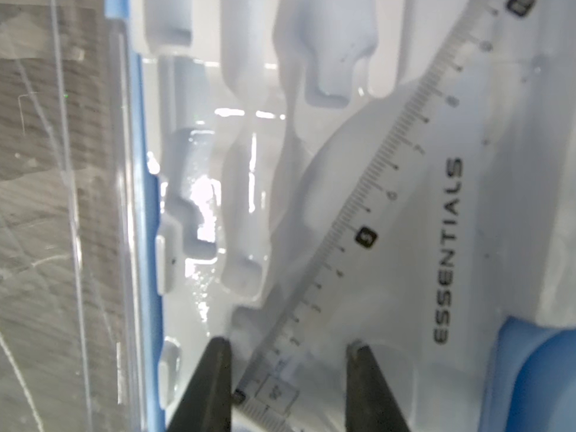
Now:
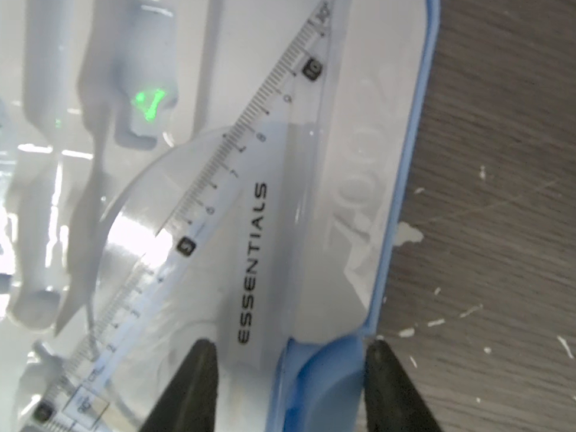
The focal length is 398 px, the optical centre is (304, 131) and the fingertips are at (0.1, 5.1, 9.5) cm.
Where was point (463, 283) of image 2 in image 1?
out of view
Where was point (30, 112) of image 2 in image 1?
[227, 73]
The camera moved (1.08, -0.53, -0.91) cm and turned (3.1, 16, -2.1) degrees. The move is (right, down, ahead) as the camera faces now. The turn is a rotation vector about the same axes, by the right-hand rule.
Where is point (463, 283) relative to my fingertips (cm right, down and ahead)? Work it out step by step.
Match in image 1: out of view, so can't triangulate
Estimated depth ≈ 11.3 cm
Right of the camera ≈ 4.5 cm
Down from the camera ≈ 4.0 cm
From the fingertips = (right, down, depth) − fingertips = (4.5, 4.0, 11.3) − (0.1, 5.1, 9.5) = (4.4, -1.1, 1.8) cm
If I closed now, would that point be between the fingertips? no
